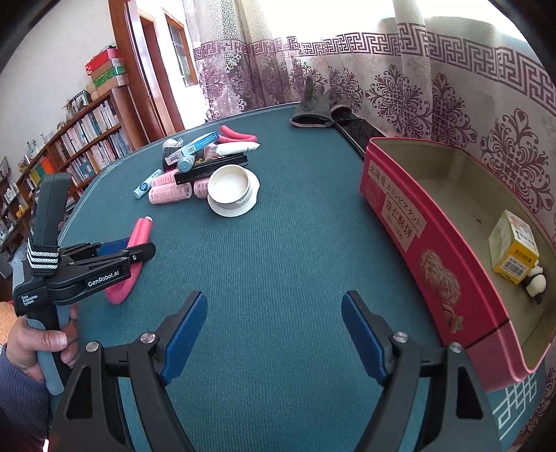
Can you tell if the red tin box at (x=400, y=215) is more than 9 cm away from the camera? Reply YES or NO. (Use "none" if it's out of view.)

YES

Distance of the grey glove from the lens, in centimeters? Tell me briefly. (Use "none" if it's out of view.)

It's 41 cm away.

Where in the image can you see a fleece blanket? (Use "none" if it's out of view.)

none

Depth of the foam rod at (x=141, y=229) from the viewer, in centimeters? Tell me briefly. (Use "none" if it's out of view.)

It's roughly 23 cm from the lens.

